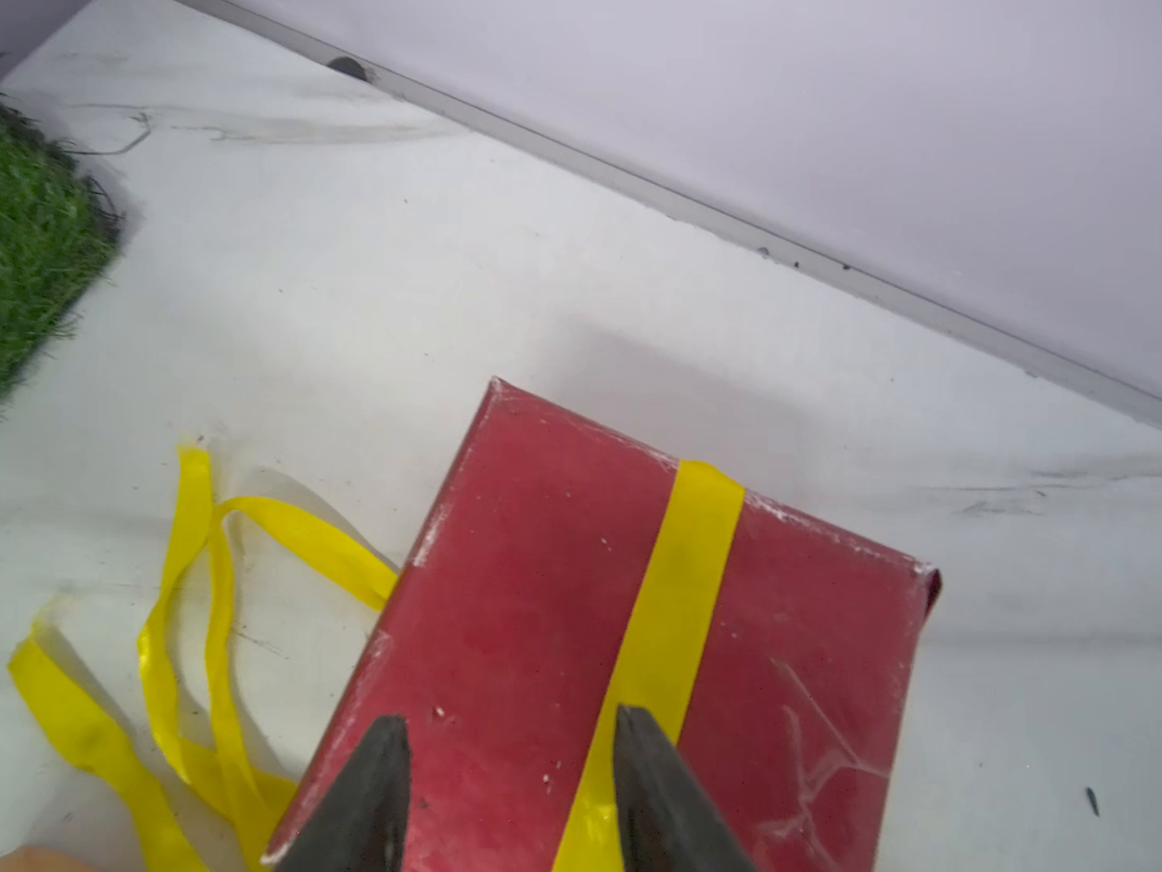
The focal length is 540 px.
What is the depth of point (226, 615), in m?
0.226
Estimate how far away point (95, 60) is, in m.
0.361
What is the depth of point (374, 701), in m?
0.142
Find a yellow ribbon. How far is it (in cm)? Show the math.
Position in the image: (688, 580)
Edge pixels: (607, 689), (686, 714)
Span in the image = √((686 - 607)² + (714 - 689)²) = 83 px
Real span ≈ 2.0 cm
Distance from the camera = focal length × real span / span in the image = 540 × 2.0 / 83 = 13.0 cm
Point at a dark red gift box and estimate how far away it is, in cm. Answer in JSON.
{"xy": [518, 631], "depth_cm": 14.5}
